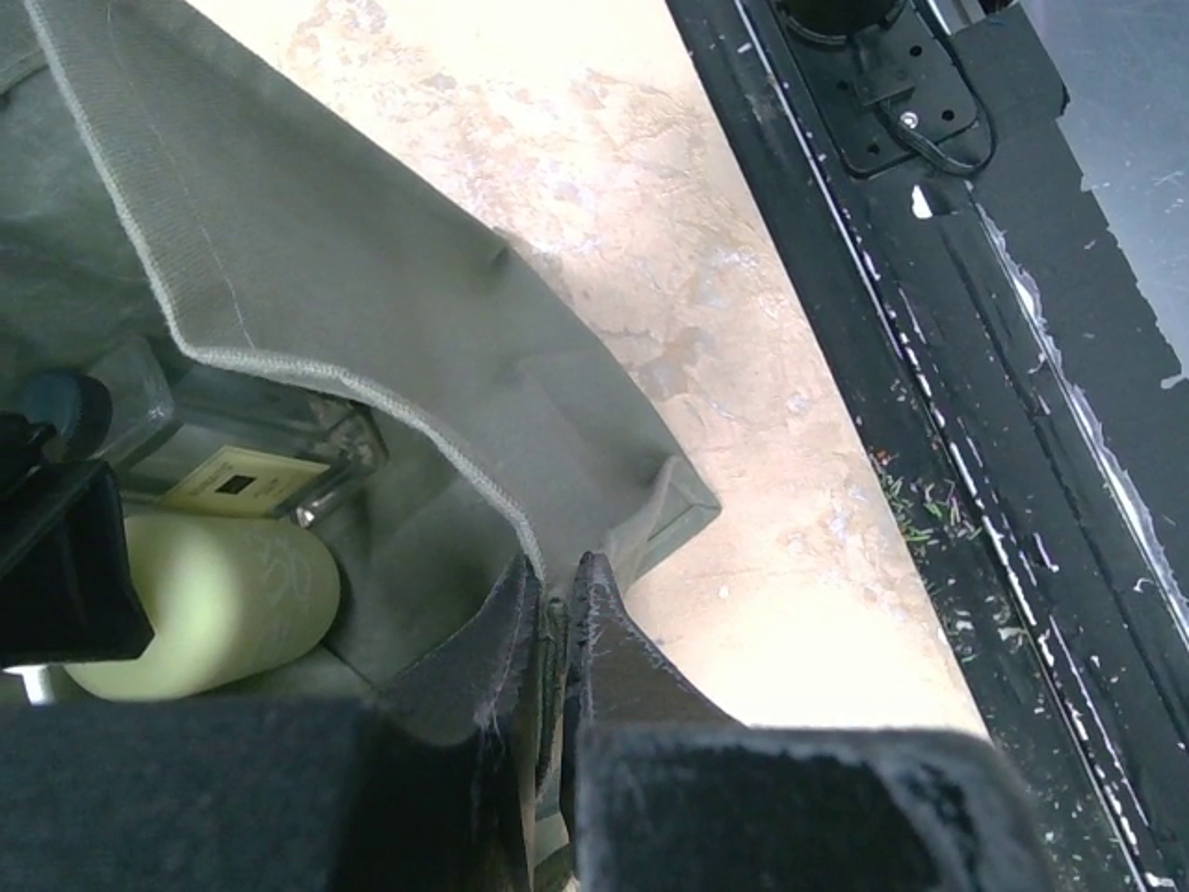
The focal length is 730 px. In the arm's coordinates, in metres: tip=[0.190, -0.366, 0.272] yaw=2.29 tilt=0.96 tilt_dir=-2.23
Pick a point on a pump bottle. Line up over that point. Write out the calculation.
Pump bottle: at (207, 599)
Going straight down, the gripper lands at: (704, 545)
Error right in the image ≈ -0.172 m
Error up in the image ≈ -0.018 m
Image right, in the arm's axes = (cos(yaw), sin(yaw)) = (cos(2.29), sin(2.29)) = (-0.659, 0.752)
Image up, in the arm's axes = (-sin(yaw), cos(yaw)) = (-0.752, -0.659)
Move = error right × image right + error up × image up = -0.172 × (-0.659, 0.752) + (-0.018) × (-0.752, -0.659) = (0.127, -0.117) m
New position = tip + move = (0.190, -0.366) + (0.127, -0.117) = (0.317, -0.483) m
Length of the move = √(0.127² + (-0.117)²) = 0.173 m
Already lined up (within 0.02 m)? 0.173 ≥ 0.02, so no
